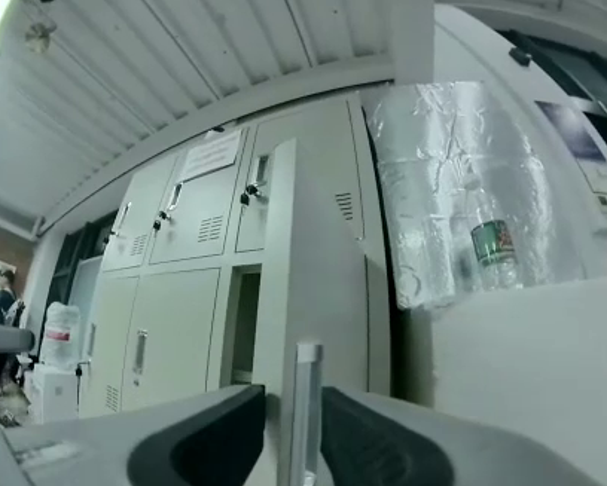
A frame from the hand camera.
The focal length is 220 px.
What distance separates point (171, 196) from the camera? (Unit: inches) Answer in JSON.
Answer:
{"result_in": 24.8}
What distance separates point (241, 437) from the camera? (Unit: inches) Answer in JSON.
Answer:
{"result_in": 2.8}
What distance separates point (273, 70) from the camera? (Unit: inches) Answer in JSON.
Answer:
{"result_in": 55.8}
